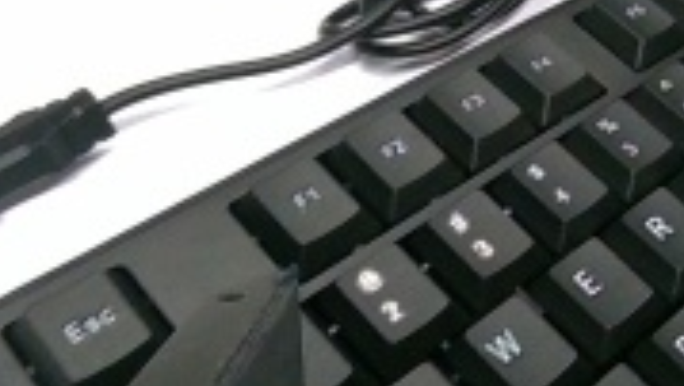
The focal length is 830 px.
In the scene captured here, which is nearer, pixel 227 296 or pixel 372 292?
pixel 227 296

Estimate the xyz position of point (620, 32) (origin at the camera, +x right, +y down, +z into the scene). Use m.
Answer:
(0.059, -0.034, 0.171)

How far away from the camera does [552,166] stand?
146mm

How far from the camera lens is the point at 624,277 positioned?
0.13 meters

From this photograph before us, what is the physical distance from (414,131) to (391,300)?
35 mm

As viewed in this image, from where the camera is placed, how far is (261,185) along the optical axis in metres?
0.14

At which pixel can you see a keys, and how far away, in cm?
(651,147), 15.0 cm

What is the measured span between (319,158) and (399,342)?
0.131 feet

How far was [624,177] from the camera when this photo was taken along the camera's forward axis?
147 millimetres

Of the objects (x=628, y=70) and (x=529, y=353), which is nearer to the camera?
(x=529, y=353)

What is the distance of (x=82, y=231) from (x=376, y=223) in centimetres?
5.7

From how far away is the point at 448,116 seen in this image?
0.15m

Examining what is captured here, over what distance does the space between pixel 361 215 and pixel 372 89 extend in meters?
0.06

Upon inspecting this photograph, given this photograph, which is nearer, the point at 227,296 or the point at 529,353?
the point at 227,296

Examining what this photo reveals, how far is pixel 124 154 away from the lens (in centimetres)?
17.2

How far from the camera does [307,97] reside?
0.605 feet

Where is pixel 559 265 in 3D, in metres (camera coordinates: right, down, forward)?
(0.036, 0.012, 0.133)

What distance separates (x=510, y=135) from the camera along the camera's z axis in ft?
0.50
